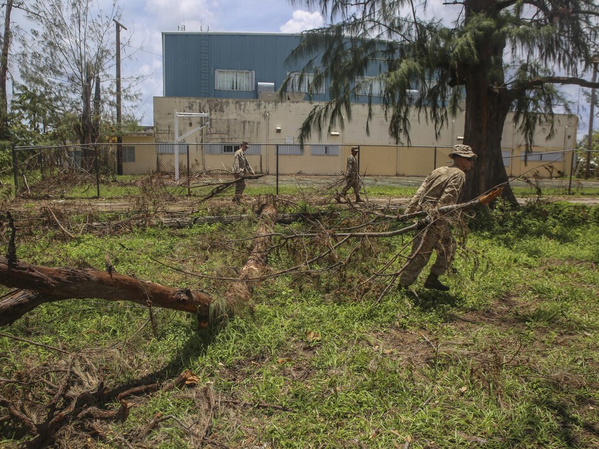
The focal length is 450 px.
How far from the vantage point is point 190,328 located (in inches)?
162

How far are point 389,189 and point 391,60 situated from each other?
689 centimetres

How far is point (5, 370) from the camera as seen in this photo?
3472 mm

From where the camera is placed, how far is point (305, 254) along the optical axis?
5.50 metres

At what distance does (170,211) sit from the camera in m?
8.83

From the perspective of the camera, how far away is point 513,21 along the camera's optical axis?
8.44 meters

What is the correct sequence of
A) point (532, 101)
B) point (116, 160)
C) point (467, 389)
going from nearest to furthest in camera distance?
point (467, 389)
point (532, 101)
point (116, 160)

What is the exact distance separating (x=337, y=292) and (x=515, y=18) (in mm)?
6929

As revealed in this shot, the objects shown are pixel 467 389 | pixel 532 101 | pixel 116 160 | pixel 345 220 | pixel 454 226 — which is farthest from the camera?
pixel 116 160

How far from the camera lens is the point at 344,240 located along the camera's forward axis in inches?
198

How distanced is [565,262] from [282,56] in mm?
29623

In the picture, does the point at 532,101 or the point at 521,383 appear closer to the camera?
the point at 521,383

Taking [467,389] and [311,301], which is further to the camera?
[311,301]

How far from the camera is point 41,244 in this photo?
7254mm

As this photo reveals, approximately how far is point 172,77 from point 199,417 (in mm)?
33076

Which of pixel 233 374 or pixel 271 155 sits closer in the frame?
pixel 233 374

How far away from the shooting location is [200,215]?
9304mm

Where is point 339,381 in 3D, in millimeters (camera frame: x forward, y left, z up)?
(3260, -292, -1134)

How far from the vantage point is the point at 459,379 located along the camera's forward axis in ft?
10.8

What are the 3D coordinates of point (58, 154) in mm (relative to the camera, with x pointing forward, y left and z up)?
(16219, 8555, 2487)

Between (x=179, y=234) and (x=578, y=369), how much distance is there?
6485mm

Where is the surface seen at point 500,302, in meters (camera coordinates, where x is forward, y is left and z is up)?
(4.97, -2.24, -0.87)

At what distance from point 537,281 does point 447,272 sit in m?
1.28
